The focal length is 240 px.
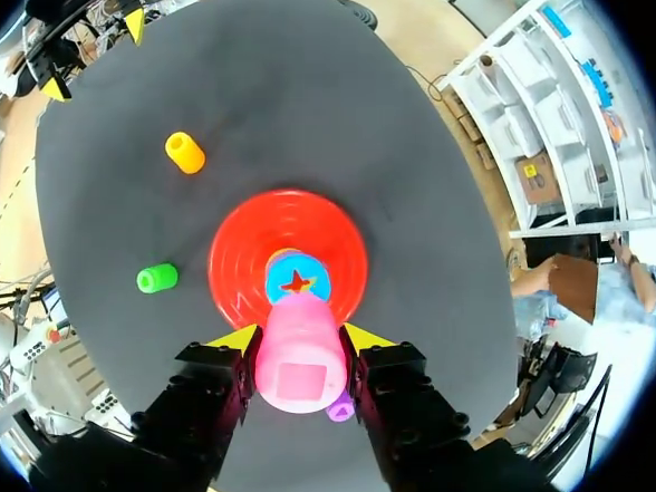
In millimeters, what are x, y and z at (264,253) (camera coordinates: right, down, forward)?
(-62, 8, 227)

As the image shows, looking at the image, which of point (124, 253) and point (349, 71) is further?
point (349, 71)

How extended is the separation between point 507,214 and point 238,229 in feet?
5.482

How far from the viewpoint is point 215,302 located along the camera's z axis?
0.218 metres

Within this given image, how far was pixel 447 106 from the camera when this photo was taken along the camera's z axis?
1163 millimetres

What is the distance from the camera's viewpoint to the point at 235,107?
24.1 centimetres

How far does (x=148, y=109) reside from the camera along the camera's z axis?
21.4 cm

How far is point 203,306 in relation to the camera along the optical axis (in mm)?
233

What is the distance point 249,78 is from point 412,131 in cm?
23.4

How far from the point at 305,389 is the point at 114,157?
35.6cm

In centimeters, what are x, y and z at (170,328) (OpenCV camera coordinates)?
(-18.6, 10.1, 22.3)

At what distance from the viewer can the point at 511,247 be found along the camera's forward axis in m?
1.257

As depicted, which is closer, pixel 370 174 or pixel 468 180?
pixel 370 174

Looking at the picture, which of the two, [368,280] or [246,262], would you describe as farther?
[368,280]

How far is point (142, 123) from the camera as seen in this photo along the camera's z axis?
21.3 cm

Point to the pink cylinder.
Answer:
(300,357)

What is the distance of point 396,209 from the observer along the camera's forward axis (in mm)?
280

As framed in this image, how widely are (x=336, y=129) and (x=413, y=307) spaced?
0.797 ft
